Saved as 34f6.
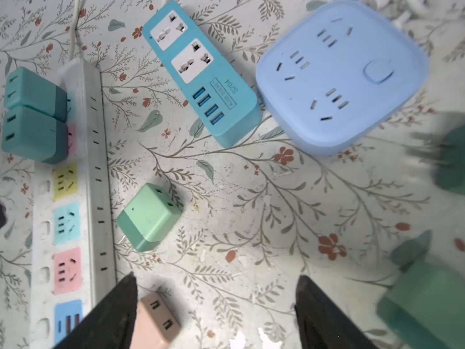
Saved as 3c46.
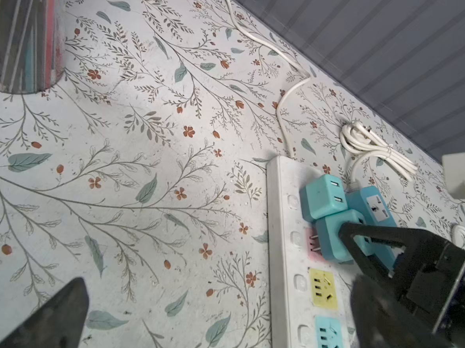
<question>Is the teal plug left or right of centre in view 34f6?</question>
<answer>left</answer>
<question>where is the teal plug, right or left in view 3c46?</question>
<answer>right</answer>
